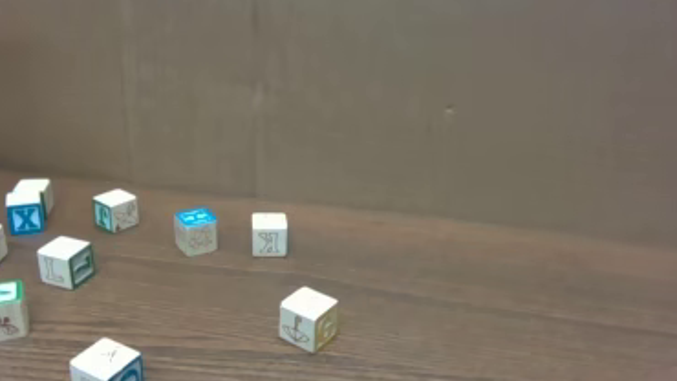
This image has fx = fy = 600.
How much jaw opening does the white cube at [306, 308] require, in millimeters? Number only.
39
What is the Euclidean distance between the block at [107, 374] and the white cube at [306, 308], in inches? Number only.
5.4
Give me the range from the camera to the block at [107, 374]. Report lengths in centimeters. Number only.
34.0
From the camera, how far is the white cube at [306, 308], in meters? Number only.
0.406
